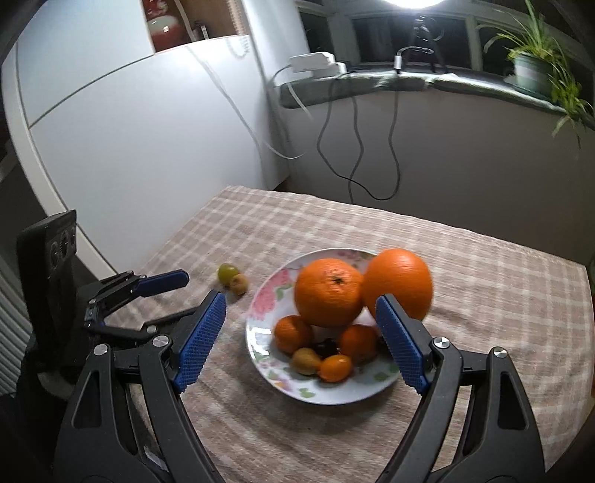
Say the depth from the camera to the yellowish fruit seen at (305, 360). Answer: 180 mm.
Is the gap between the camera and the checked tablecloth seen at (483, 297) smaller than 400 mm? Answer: Yes.
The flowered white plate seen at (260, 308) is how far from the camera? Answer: 241 mm.
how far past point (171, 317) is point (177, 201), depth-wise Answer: 340 mm.
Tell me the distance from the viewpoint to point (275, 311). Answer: 246 mm.
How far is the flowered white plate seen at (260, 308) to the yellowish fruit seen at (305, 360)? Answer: 83 mm.
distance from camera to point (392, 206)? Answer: 646 mm.
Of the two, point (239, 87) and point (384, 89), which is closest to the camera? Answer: Point (384, 89).
